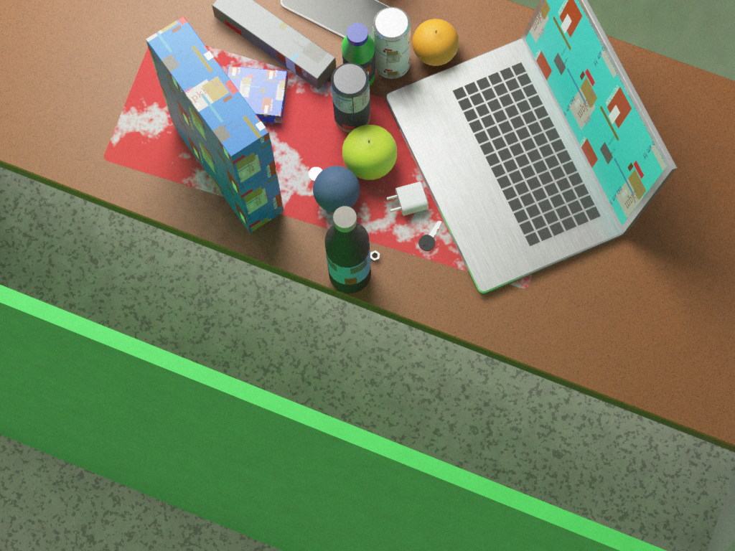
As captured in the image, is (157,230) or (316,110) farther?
(157,230)

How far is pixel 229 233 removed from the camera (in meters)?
2.445

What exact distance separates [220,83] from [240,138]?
0.081 m

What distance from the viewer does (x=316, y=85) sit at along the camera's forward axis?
250.2 cm

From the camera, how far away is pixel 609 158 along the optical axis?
2384 mm

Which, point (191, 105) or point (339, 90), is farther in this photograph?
point (339, 90)

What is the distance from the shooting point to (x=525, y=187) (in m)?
2.444

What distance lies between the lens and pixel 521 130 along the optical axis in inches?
97.31

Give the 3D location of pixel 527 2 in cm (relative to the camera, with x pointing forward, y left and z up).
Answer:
(310.5, -29.1, 49.6)

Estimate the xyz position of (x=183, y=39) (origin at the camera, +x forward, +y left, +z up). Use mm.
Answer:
(2223, 239, 307)

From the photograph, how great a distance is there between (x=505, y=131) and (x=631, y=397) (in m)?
0.427

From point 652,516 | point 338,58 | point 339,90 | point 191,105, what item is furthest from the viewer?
point 652,516

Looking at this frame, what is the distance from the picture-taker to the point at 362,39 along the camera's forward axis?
2.384m

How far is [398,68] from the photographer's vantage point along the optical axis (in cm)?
248.0

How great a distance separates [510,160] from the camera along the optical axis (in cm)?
245.7

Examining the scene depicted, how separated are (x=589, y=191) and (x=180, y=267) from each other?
1131 mm

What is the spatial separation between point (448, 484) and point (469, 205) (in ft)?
1.848

